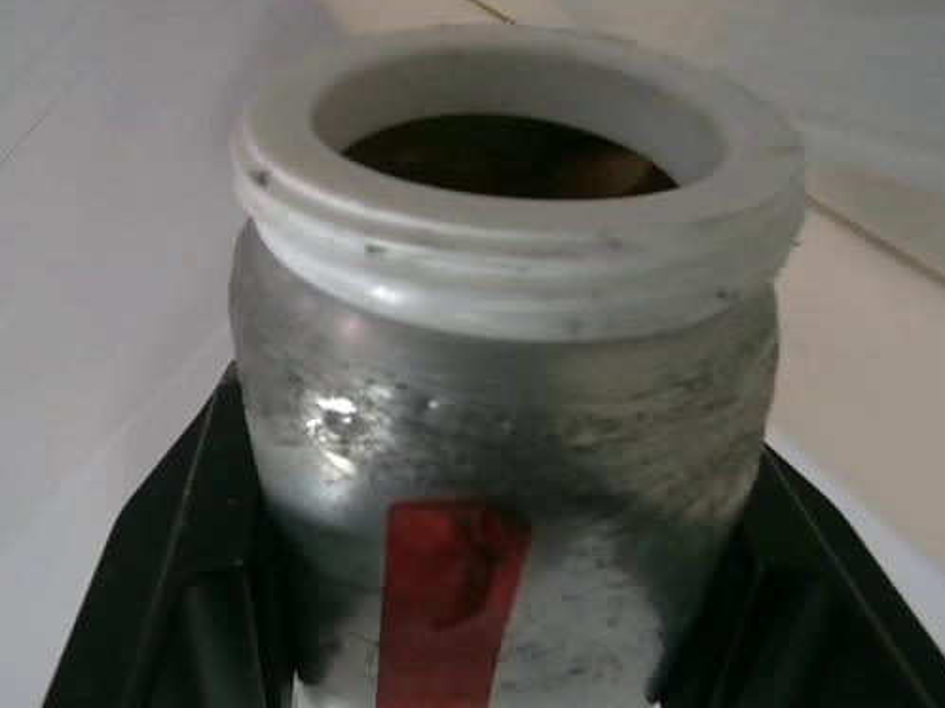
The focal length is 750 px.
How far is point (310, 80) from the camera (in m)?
0.060
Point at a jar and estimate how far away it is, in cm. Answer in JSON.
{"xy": [503, 483], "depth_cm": 5.4}
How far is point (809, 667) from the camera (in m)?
0.062
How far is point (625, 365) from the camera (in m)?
0.052
